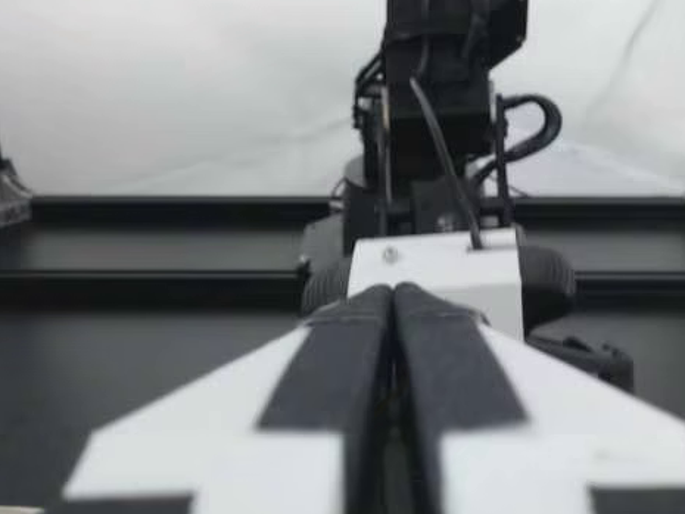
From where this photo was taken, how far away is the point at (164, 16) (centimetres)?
The camera is 93.2 centimetres from the point at (164, 16).
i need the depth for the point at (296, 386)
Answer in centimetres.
Estimated at 8.0 centimetres.
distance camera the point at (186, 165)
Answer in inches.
It's 39.7 inches away.
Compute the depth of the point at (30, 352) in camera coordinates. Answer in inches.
The point at (30, 352) sits about 28.9 inches away.
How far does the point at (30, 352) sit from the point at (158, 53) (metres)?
It comes to 0.354 metres.
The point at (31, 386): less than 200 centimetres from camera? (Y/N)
Y.
